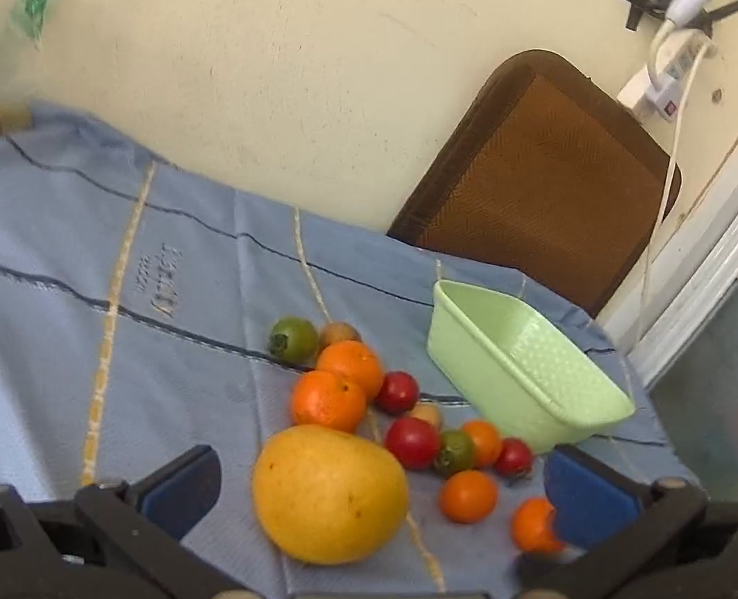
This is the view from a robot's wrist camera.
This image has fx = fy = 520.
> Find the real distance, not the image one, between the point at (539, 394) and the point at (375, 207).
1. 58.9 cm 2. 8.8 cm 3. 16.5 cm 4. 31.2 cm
4
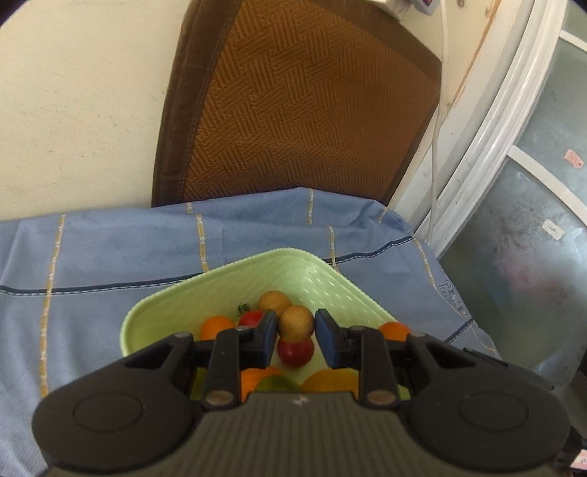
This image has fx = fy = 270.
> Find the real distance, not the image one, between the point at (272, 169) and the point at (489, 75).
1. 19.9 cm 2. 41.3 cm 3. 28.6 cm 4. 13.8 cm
2
